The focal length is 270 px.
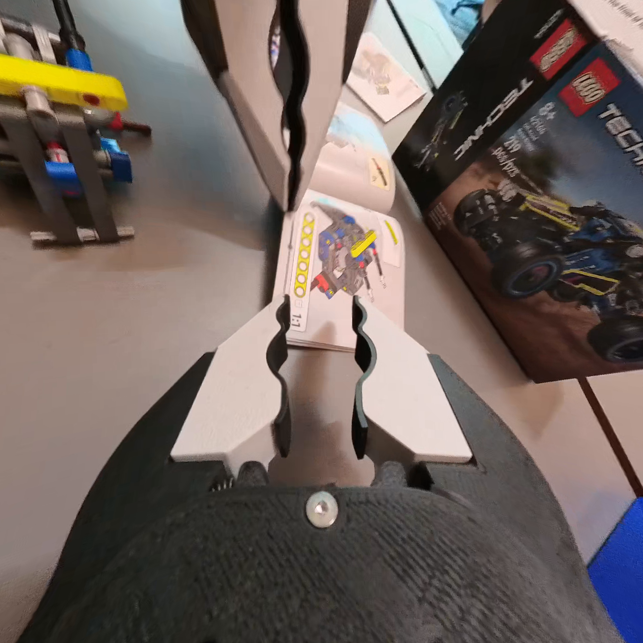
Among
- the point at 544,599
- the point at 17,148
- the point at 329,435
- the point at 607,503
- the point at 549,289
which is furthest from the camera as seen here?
the point at 607,503

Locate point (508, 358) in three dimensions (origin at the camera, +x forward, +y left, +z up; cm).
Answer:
(24.7, -17.1, -3.4)

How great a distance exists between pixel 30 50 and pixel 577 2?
0.41m

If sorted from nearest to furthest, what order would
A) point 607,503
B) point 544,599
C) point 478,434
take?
point 544,599 < point 478,434 < point 607,503

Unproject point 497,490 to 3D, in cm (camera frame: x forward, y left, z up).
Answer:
(5.6, -3.7, -3.5)

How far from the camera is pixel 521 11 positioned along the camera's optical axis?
16.9cm

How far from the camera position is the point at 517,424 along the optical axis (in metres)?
0.22

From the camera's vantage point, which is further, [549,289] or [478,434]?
[549,289]

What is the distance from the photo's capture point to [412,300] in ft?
0.73

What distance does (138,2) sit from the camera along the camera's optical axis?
20.9 cm

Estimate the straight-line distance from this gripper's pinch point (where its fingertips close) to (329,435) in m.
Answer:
0.08

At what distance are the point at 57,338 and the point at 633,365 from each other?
13.43 inches

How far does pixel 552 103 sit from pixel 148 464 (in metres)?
0.27

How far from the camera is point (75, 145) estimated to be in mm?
108

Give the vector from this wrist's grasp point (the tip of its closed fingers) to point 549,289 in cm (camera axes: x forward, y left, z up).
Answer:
(5.4, -17.5, 1.0)

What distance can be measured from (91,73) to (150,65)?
132 millimetres

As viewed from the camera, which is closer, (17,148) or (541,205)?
(17,148)

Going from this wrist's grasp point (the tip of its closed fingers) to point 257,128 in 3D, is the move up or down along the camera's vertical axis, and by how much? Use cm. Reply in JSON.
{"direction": "up", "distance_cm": 7.6}

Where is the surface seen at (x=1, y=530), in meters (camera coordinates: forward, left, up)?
(0.095, 0.112, -0.073)

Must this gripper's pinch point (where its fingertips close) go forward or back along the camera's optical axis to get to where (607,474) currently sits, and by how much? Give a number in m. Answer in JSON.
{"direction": "forward", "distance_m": 0.095}

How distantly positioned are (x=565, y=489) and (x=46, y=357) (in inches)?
13.93

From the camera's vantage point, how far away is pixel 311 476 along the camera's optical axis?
14.3cm

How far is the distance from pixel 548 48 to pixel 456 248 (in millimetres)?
131

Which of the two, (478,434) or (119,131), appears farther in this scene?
(119,131)

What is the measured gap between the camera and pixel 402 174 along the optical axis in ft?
0.88

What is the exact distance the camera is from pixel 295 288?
16.7 centimetres

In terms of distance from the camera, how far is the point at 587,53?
153 millimetres
